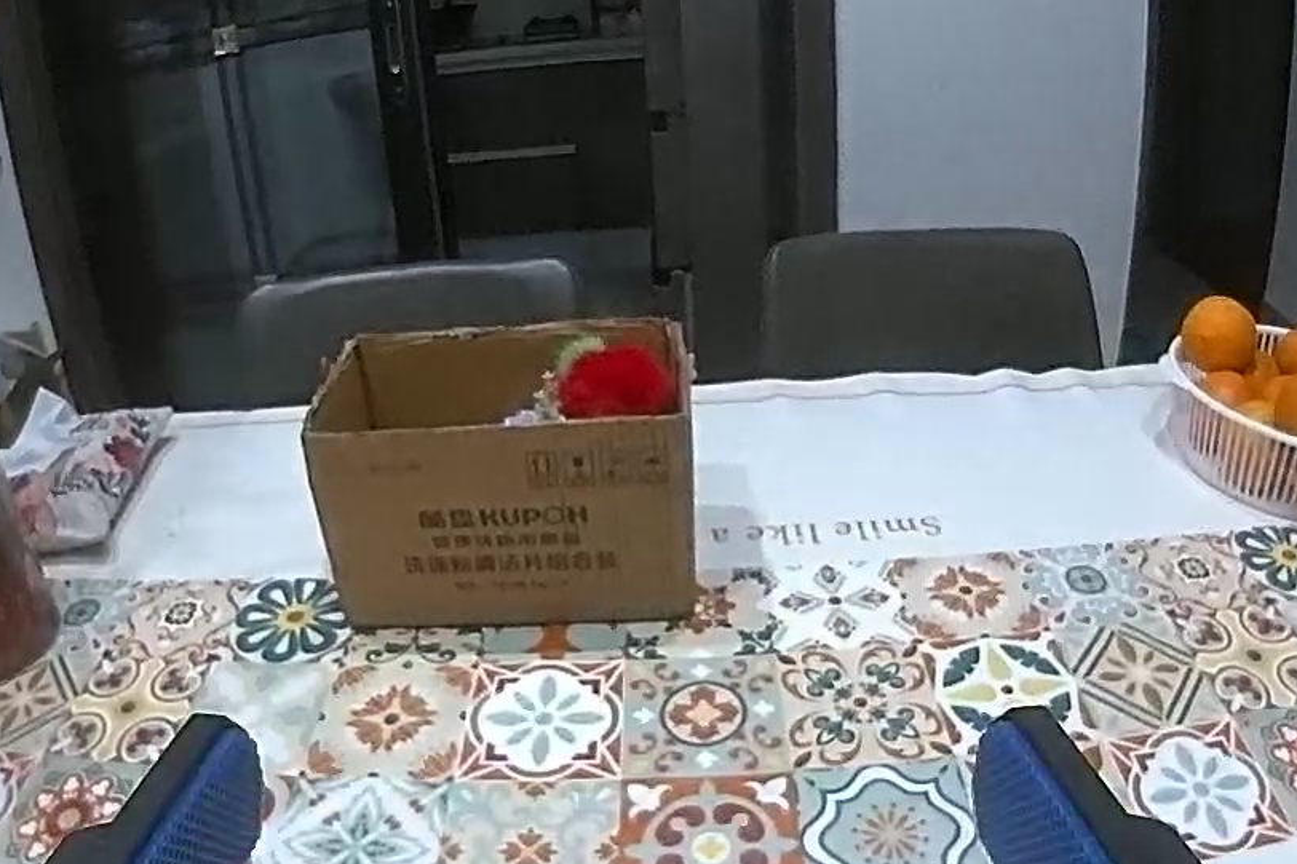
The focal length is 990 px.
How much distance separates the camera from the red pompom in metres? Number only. 0.645
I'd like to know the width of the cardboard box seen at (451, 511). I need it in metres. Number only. 0.230
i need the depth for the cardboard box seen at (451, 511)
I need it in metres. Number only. 0.588
